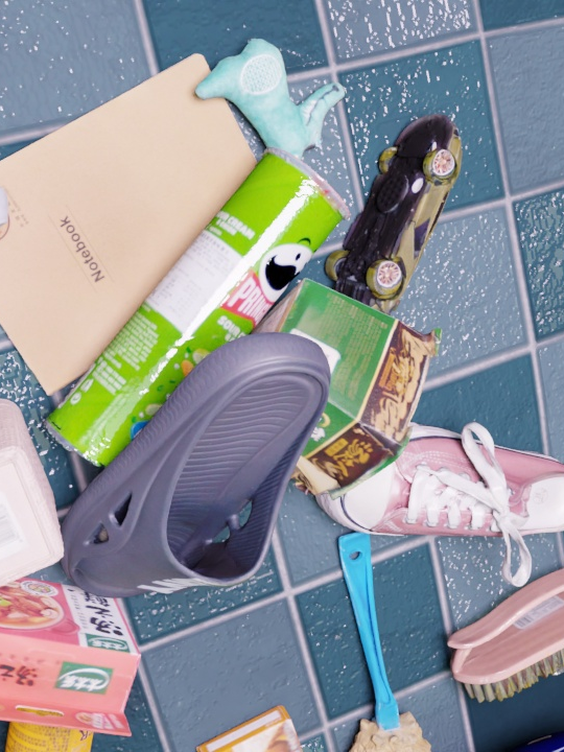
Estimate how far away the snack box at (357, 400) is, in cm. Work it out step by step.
Edges: (312, 280), (312, 494)
Actual size across the line of sight ≈ 14.6 cm
Size in pixels = 494 - 280 = 214 px
Focal length ≈ 960 px
Distance = focal length × actual size / size in pixels = 960 × 14.6 / 214 = 65.5 cm
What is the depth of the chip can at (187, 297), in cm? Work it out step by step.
Edges: (316, 174), (77, 453)
Actual size across the line of sight ≈ 24.3 cm
Size in pixels = √((316 - 77)² + (453 - 174)²) = 367 px
Distance = focal length × actual size / size in pixels = 960 × 24.3 / 367 = 63.6 cm
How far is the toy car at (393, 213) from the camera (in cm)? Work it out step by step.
Edges: (443, 114), (353, 298)
Actual size across the line of sight ≈ 14.6 cm
Size in pixels = √((443 - 353)² + (298 - 114)²) = 205 px
Distance = focal length × actual size / size in pixels = 960 × 14.6 / 205 = 68.4 cm
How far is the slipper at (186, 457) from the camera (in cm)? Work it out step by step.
Edges: (315, 344), (92, 593)
Actual size across the line of sight ≈ 20.7 cm
Size in pixels = √((315 - 92)² + (593 - 344)²) = 334 px
Distance = focal length × actual size / size in pixels = 960 × 20.7 / 334 = 59.5 cm
